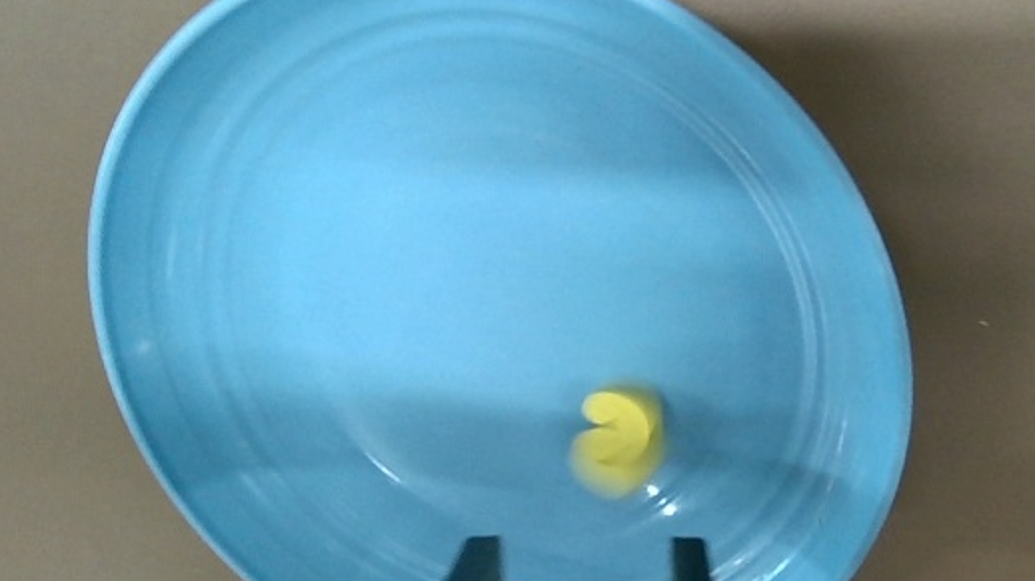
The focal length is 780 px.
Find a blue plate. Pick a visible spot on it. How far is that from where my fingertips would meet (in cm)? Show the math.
Where the fingertips would meet: pixel (583, 580), depth ≈ 16.4 cm
Blue plate: pixel (436, 188), depth ≈ 18.5 cm
Forward = object depth - fingertip depth = 18.5 - 16.4 = 2.1 cm
Right of the fingertips ≈ -3.6 cm
Down from the fingertips ≈ -8.6 cm
Distance = sqrt(forward^2 + right^2 + down^2) = sqrt(2.1^2 + (-3.6)^2 + (-8.6)^2) = 9.6 cm
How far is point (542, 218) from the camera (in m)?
0.183
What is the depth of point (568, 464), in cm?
20.5
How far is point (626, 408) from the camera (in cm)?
19.3
